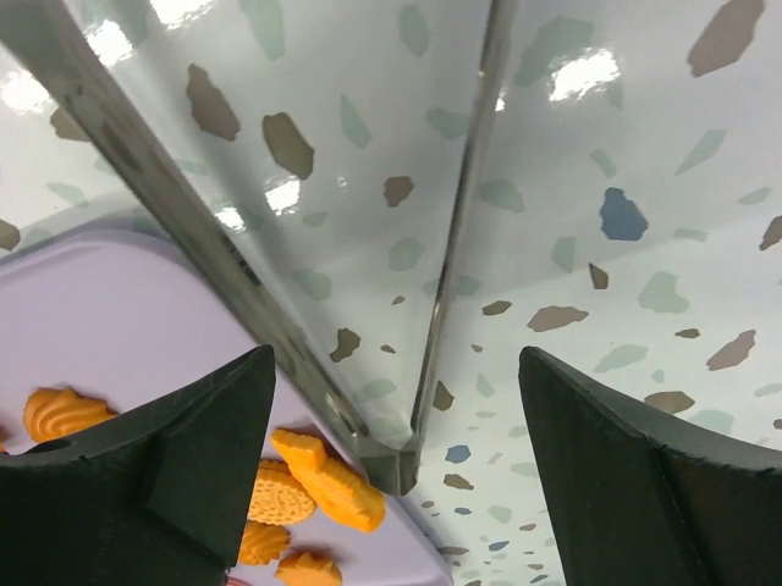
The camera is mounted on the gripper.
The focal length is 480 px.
For horizontal centring in the photo, must the tray at (x=106, y=314) travel left or right? Answer: right
which way does the tray at (x=106, y=314) move in the image to get to the orange cookie at (x=306, y=568), up or down? Answer: down
To bring the orange cookie at (x=306, y=568) to the tray at (x=106, y=314), should the robot move it toward the left or the right side of the image? Answer: left
Would carrying the orange cookie at (x=306, y=568) to the tray at (x=106, y=314) move it farther from the camera or closer to the camera? Answer: closer
